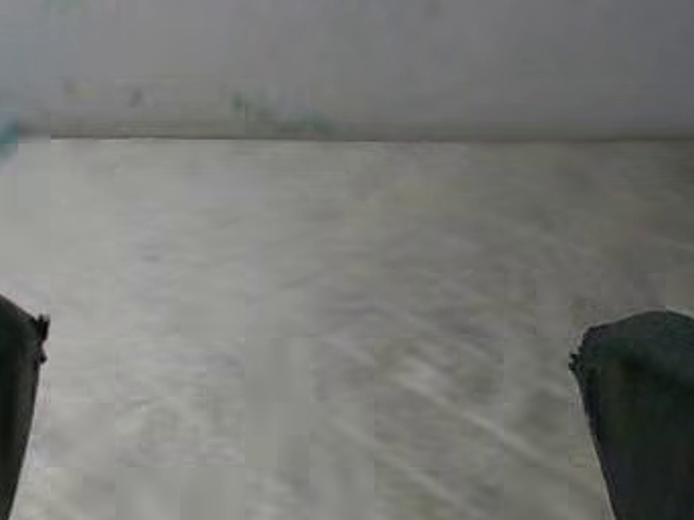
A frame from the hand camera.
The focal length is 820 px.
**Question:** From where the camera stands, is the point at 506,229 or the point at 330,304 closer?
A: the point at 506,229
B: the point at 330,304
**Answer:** B

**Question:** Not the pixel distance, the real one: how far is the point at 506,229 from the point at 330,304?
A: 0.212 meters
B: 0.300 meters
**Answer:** B

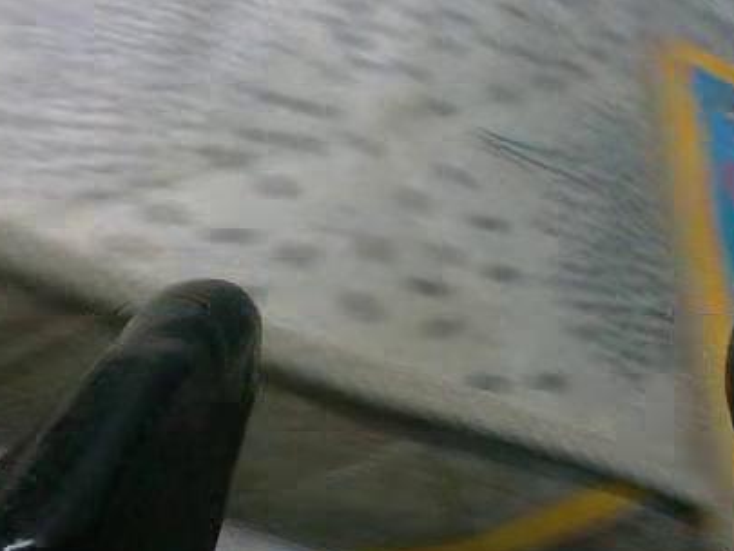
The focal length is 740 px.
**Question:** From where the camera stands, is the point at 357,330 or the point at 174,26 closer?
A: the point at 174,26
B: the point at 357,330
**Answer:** B

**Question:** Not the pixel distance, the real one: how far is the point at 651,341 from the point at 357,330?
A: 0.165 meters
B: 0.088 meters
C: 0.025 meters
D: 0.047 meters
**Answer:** B

